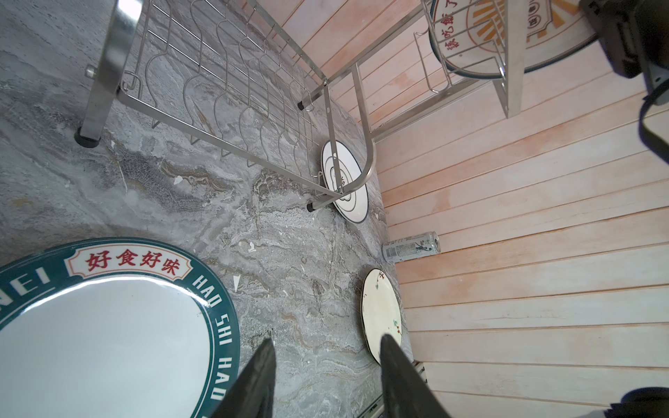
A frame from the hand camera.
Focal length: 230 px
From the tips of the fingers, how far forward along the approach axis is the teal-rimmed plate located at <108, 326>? 7.7 centimeters.
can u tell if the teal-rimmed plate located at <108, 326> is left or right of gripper Left.
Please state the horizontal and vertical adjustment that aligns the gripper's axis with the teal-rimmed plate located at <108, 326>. 18.2 centimeters to the left; 7.7 centimeters down.
